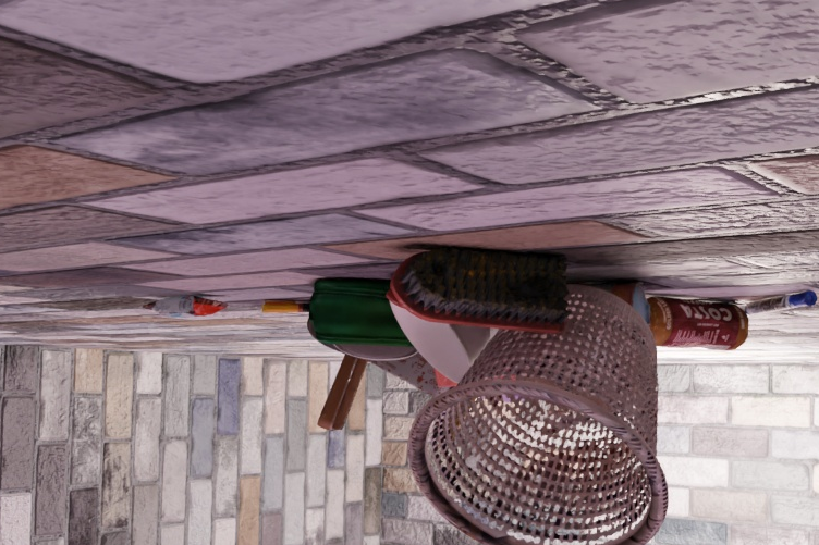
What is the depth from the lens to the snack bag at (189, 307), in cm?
122.3
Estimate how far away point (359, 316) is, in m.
1.026
